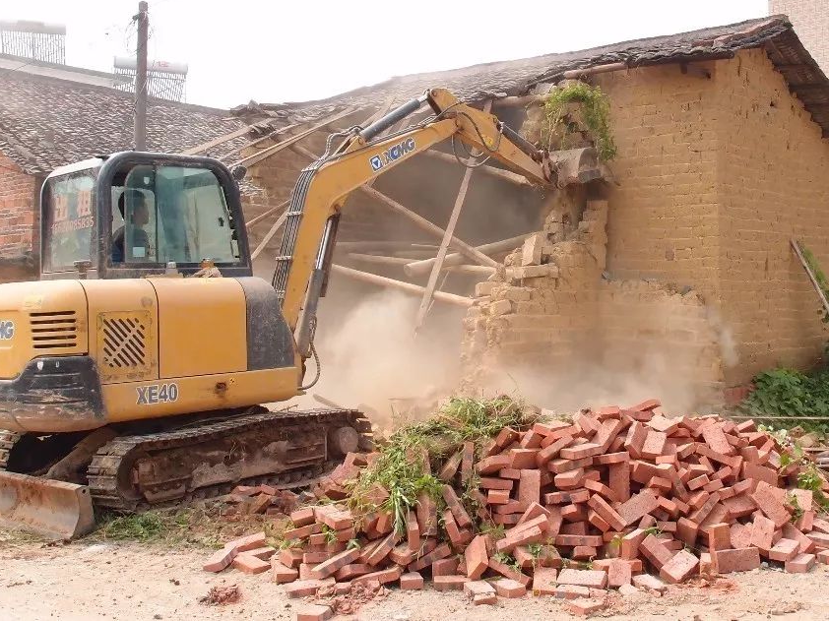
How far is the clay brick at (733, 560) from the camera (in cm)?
631.6
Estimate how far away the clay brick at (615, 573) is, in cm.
605.1
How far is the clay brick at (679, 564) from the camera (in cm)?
615.6
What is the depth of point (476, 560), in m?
6.178
